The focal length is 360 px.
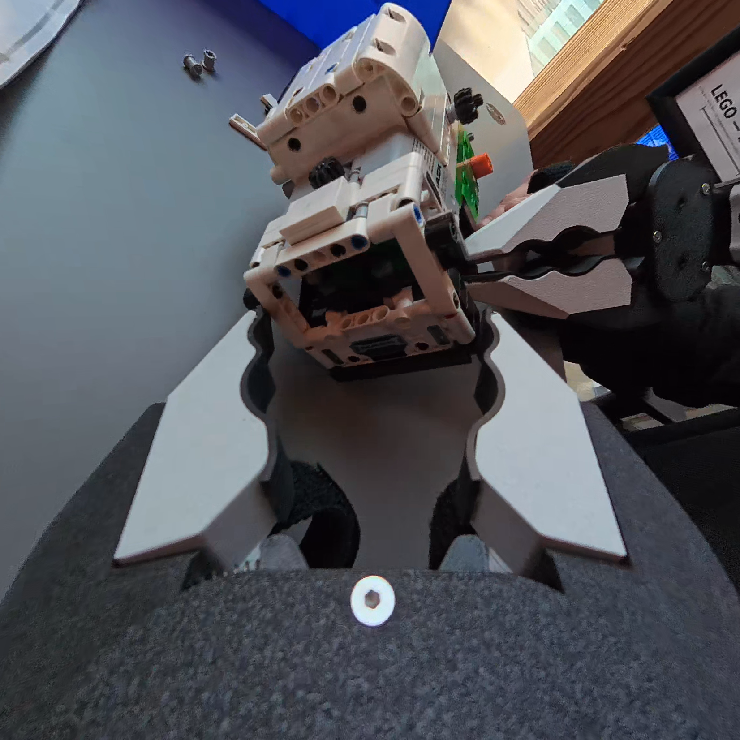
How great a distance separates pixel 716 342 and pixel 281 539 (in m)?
0.445

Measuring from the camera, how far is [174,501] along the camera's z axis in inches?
2.72

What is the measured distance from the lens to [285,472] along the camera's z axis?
8.2cm

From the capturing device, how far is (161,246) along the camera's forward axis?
0.525ft

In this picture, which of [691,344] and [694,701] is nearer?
[694,701]

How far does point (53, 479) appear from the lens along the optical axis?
117 mm

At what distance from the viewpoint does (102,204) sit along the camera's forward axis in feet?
0.502

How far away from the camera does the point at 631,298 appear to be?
0.590 feet

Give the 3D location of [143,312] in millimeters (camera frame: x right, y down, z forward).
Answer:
(-91, -24, 147)

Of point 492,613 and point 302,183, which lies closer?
point 492,613

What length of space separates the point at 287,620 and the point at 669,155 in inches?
9.67

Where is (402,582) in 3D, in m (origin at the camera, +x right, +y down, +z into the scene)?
(0.005, 0.030, 0.053)

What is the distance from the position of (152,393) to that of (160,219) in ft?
0.272

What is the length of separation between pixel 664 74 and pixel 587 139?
0.416 ft

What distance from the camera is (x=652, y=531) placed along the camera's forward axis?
0.207 feet

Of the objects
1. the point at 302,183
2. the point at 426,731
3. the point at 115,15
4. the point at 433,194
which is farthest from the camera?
the point at 115,15

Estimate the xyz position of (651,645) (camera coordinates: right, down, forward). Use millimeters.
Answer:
(38, 37, 50)

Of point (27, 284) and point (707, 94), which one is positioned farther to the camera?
point (707, 94)

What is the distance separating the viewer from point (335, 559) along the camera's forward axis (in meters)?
0.136

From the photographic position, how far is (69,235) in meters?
0.142

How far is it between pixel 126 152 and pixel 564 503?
220 mm

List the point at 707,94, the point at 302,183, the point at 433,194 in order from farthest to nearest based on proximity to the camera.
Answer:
the point at 707,94 > the point at 302,183 > the point at 433,194

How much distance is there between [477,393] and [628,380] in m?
0.386
